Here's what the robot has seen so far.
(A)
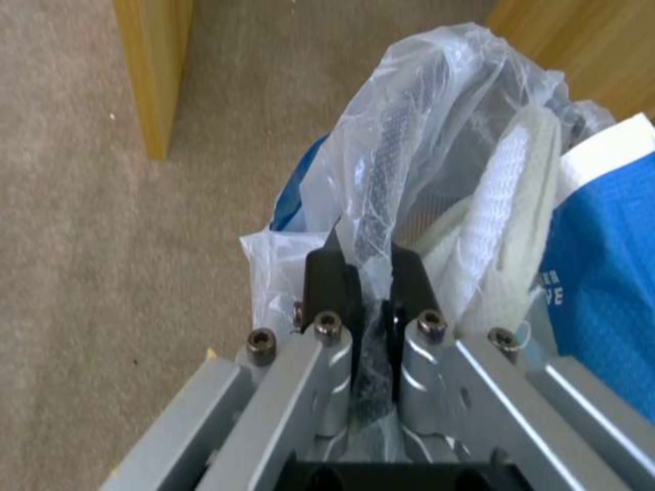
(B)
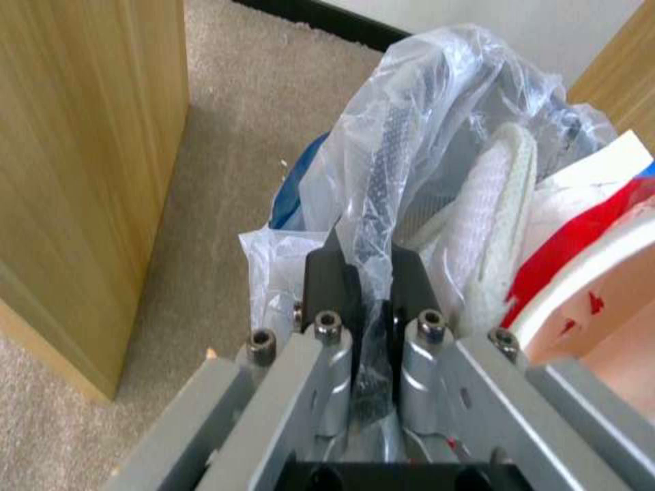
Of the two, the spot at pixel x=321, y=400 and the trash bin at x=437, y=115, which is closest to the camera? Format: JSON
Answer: {"answer": "spot at pixel x=321, y=400"}
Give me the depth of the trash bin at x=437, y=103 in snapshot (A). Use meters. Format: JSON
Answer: {"answer_m": 0.141}
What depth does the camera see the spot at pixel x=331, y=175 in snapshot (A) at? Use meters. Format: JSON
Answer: {"answer_m": 0.152}
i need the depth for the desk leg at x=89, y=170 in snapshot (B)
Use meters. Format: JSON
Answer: {"answer_m": 0.276}
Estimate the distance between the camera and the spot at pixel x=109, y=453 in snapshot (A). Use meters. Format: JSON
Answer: {"answer_m": 0.349}
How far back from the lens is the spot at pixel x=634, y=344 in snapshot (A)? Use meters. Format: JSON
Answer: {"answer_m": 0.137}
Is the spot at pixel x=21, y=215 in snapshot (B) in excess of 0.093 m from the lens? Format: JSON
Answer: {"answer": true}
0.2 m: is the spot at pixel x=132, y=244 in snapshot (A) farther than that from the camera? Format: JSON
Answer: {"answer": true}
